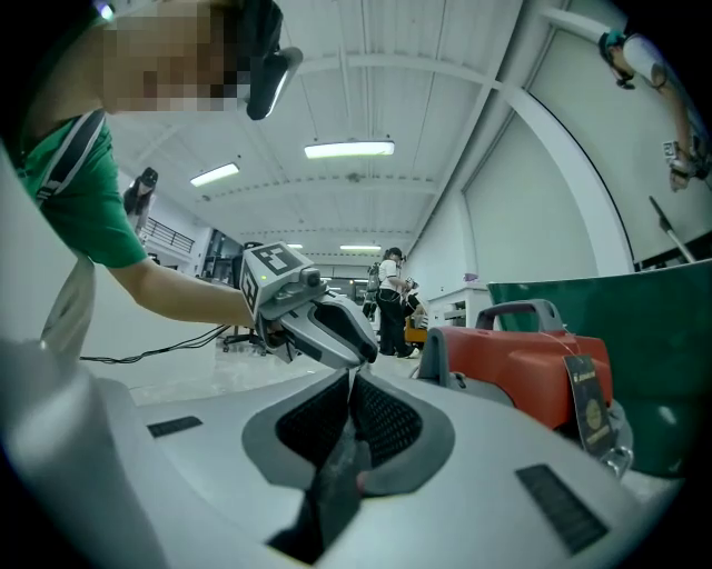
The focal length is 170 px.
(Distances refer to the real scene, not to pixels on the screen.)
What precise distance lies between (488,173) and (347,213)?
2998 millimetres

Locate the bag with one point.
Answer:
[335, 466]

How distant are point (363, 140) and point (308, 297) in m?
2.421

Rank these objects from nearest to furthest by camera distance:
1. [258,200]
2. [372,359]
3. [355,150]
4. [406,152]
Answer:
[372,359] < [355,150] < [406,152] < [258,200]

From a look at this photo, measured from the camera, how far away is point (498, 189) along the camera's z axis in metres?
1.456

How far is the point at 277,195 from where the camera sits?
297.4cm

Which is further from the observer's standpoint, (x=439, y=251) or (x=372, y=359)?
(x=439, y=251)

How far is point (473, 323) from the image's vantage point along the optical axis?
1.220 metres

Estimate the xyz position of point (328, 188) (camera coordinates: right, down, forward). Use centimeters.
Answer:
(-46.4, -180.6, 277.2)

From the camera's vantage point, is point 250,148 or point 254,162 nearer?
point 250,148

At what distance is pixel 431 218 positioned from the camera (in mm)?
3414

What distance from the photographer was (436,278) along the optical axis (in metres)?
3.049

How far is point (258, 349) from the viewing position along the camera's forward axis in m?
1.712

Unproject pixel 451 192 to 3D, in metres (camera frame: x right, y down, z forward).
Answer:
(1.641, -1.619, 2.408)

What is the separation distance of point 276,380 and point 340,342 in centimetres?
109.7

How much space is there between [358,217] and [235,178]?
2.877 m

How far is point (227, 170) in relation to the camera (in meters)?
2.040

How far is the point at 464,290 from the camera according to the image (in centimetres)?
130.7
